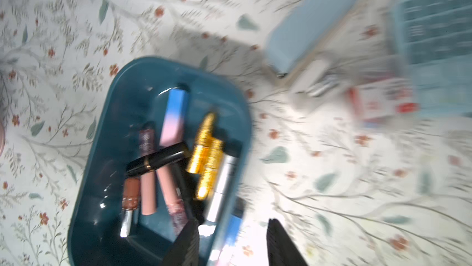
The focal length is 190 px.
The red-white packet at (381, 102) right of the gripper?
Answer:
Yep.
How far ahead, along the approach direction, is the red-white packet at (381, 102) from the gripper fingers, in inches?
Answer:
Roughly 4.4 in.
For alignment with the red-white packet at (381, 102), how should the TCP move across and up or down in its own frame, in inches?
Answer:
5.6 in to the right and 0.9 in up.
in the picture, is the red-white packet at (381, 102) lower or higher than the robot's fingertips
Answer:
Higher.
